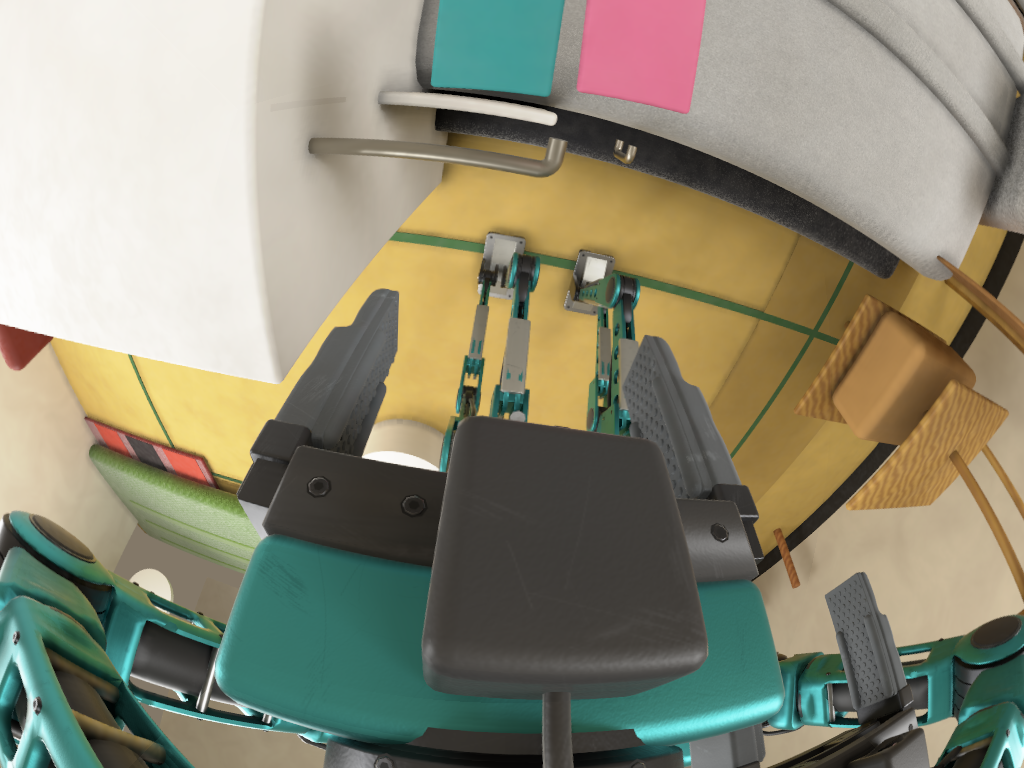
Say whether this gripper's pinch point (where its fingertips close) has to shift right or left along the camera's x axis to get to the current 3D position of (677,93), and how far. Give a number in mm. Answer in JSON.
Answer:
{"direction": "right", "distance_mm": 95}

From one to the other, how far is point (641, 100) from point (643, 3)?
0.06 m

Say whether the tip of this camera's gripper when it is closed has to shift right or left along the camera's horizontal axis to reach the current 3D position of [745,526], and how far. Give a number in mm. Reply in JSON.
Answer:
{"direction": "right", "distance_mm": 57}

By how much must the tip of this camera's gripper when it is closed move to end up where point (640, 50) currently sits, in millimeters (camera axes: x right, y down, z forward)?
(70, -173, 11)

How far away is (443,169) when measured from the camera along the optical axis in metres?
1.02

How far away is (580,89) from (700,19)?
0.09 meters

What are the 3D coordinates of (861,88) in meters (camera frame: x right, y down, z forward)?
(0.662, -0.559, 0.412)

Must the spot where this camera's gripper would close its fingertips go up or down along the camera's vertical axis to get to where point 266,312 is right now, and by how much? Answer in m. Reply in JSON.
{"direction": "up", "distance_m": 0.044}

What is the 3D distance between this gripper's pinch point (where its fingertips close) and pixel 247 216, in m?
0.24

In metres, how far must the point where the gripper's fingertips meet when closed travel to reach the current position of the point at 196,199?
0.29

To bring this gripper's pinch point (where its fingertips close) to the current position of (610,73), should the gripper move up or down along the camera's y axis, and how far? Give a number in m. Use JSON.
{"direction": "up", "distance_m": 0.160}

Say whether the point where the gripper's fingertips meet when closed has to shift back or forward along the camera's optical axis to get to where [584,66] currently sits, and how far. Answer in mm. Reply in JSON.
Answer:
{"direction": "forward", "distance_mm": 21}

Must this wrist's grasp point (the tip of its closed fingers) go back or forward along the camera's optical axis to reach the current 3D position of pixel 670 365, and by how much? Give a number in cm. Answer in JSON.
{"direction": "back", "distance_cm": 2.0}

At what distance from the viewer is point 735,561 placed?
0.221 ft

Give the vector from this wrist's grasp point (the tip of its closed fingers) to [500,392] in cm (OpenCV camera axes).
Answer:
(-2.1, 3.0, 48.5)

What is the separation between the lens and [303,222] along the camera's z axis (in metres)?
0.33

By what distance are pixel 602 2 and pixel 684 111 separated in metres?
0.08

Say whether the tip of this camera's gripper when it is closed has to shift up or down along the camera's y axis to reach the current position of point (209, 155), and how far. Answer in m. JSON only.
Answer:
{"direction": "up", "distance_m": 0.152}

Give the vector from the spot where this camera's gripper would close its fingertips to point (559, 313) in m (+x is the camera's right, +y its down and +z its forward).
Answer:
(0.153, -0.214, 1.154)

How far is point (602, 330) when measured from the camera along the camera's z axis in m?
1.09
